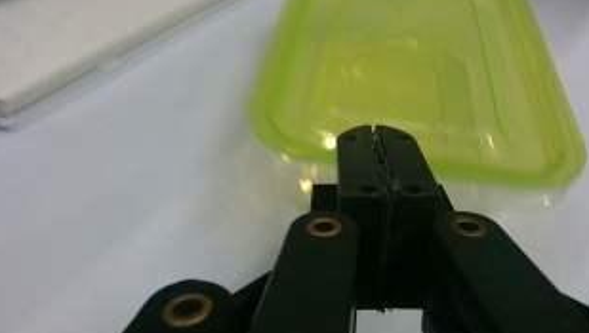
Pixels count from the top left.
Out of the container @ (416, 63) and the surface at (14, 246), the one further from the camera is the container @ (416, 63).
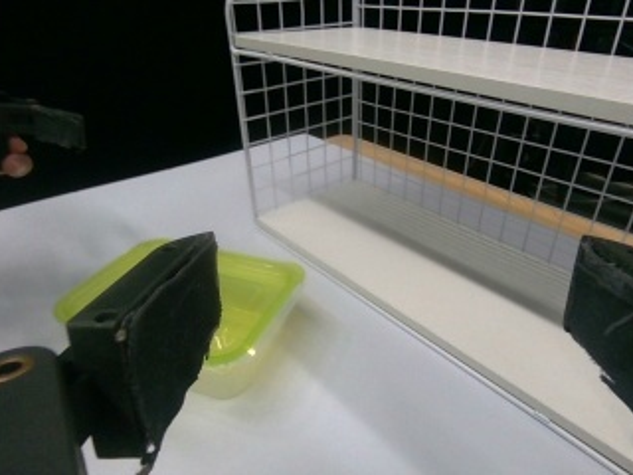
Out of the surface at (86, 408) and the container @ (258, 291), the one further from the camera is the container @ (258, 291).
